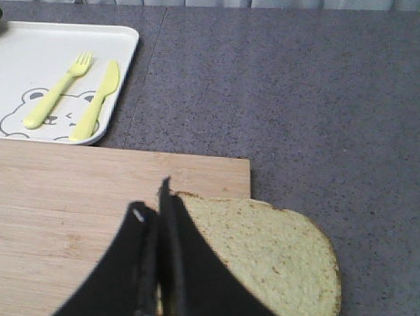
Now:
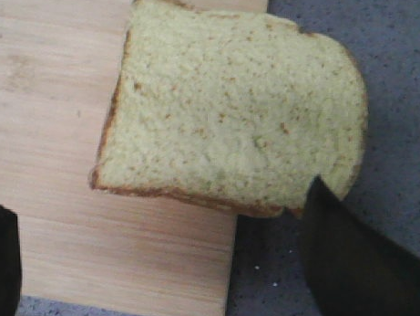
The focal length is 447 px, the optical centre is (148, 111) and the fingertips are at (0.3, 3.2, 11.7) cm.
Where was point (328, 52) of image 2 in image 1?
[296, 220]
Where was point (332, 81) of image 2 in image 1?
[304, 238]
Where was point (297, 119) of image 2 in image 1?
[284, 263]
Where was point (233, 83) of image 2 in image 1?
[232, 240]
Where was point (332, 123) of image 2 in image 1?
[310, 266]
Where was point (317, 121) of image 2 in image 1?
[299, 264]
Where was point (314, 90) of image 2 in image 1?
[292, 244]
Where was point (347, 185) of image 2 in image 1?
[334, 311]
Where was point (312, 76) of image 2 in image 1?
[289, 235]
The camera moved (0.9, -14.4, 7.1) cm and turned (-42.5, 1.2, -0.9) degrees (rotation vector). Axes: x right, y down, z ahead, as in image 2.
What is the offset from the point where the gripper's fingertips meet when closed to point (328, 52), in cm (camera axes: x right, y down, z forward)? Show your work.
Match in image 1: (296, 220)
Lens distortion: small
Without the rotation = (296, 220) rotated by (42.5, -1.2, 0.9) degrees = (301, -131)
Parallax in y = -131 − 52 = -183 px
Pixels from centre = -131 − 111 = -242 px
Depth = (focal length × move down − pixels from centre × move ahead) ÷ parallax = (447 × (-14.4) − (-242) × 7.1) ÷ (-183) = (-6436.8 − (-1718.2)) ÷ (-183) = -4718.6 ÷ (-183) = 25.8 cm
Right of the camera = (x − centre x) × depth ÷ focal length = (328 − 148) × 25.8 ÷ 447 = 10.4 cm
Down from the camera = (y − centre y) × depth ÷ focal length = (52 − 111) × 25.8 ÷ 447 = -3.4 cm
From the fingertips = (right, down, depth) − fingertips = (10.4, -3.4, 25.8) − (0.3, 3.2, 11.7) = (10.1, -6.6, 14.1) cm
Would closing now pinch that exact spot? no
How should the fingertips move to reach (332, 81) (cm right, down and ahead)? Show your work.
Match in image 1: (304, 238)
Lens distortion: small
Without the rotation = (304, 238) rotated by (42.5, -1.2, 0.9) degrees = (305, -110)
Parallax in y = -110 − 81 = -191 px
Pixels from centre = -110 − 111 = -221 px
Depth = (focal length × move down − pixels from centre × move ahead) ÷ parallax = (447 × (-14.4) − (-221) × 7.1) ÷ (-191) = (-6436.8 − (-1569.1)) ÷ (-191) = -4867.7 ÷ (-191) = 25.5 cm
Right of the camera = (x − centre x) × depth ÷ focal length = (332 − 148) × 25.5 ÷ 447 = 10.5 cm
Down from the camera = (y − centre y) × depth ÷ focal length = (81 − 111) × 25.5 ÷ 447 = -1.7 cm
From the fingertips = (right, down, depth) − fingertips = (10.5, -1.7, 25.5) − (0.3, 3.2, 11.7) = (10.2, -4.9, 13.8) cm
Would closing now pinch that exact spot? no
